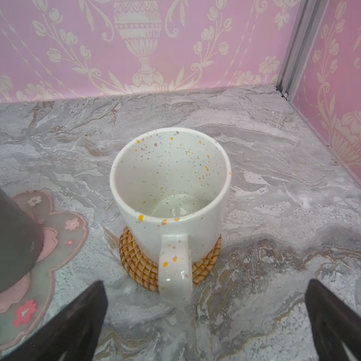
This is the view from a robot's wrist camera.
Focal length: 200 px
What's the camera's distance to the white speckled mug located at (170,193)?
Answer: ~23.8cm
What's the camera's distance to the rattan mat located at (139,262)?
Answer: ~20.9cm
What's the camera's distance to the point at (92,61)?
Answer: ~41.2cm
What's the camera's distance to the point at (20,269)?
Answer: ~20.7cm
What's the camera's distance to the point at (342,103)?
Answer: ~33.3cm
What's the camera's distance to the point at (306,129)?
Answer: ~33.3cm
